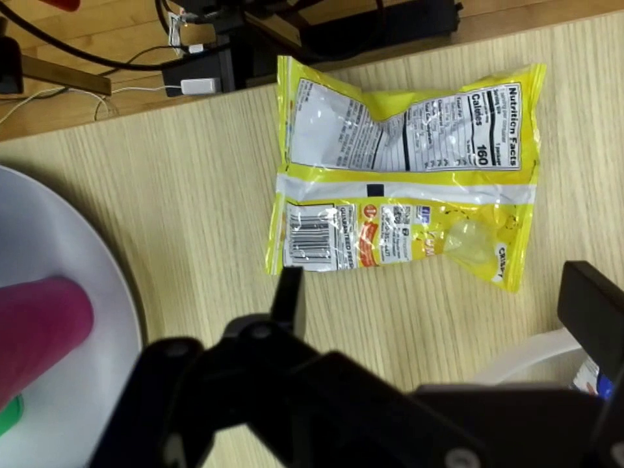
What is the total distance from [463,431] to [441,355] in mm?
253

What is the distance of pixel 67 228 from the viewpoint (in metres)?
0.362

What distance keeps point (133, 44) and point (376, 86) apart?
3.142 ft

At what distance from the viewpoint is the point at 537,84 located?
25.5 cm

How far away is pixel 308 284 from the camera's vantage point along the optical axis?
0.329 meters

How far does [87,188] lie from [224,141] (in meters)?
0.112

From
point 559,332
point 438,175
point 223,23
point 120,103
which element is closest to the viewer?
point 438,175

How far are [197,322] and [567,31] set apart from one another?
0.305 meters

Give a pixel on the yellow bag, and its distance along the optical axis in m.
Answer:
(407, 188), 0.267 m

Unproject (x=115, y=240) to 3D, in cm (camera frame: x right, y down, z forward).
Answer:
(-14.3, 0.5, 35.8)

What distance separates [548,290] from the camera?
29.0cm

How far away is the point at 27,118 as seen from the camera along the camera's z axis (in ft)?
3.893

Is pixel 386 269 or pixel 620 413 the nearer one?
pixel 620 413

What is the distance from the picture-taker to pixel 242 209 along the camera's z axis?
0.331m

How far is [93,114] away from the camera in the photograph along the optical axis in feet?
3.733

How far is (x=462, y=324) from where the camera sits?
306 mm

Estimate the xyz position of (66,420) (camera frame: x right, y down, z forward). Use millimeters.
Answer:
(-193, 147, 390)

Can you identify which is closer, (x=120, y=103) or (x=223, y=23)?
(x=223, y=23)
